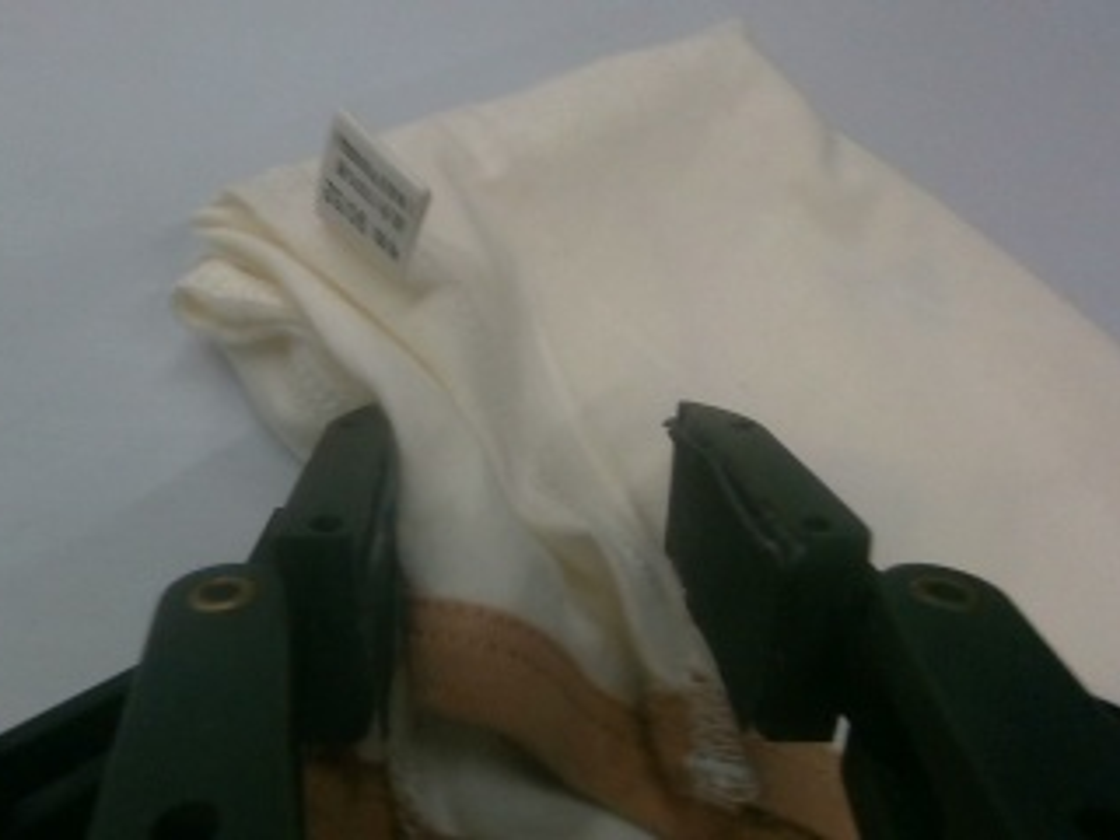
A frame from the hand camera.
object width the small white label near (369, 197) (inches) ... 0.6
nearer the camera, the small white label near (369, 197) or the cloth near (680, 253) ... small white label
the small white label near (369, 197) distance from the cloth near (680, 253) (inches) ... 2.7
